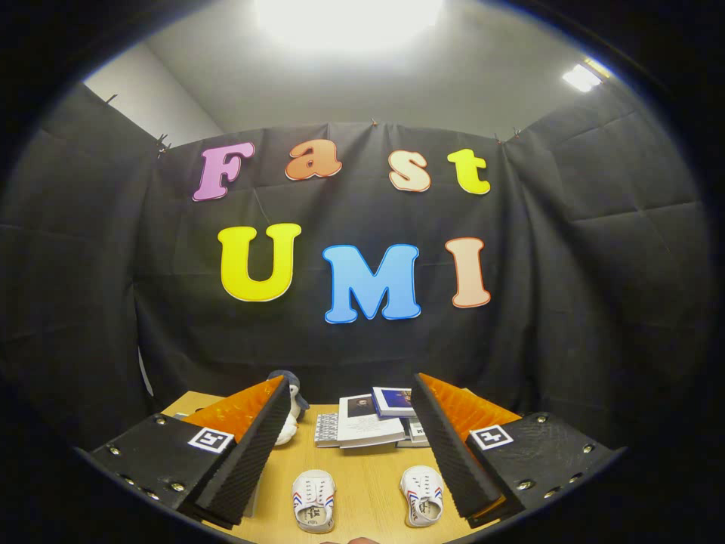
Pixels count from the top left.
The small plush toy @ (297, 404) lies at roughly sixty-three centimetres from the camera.
The spot at pixel (337, 457) sits forty-three centimetres from the camera.
The distance from the camera to the spot at pixel (527, 199) is eighty-eight centimetres.
The distance from the camera to the spot at pixel (493, 280) is eighty-seven centimetres.
The spot at pixel (174, 391) appears at a camera distance of seventy-five centimetres.
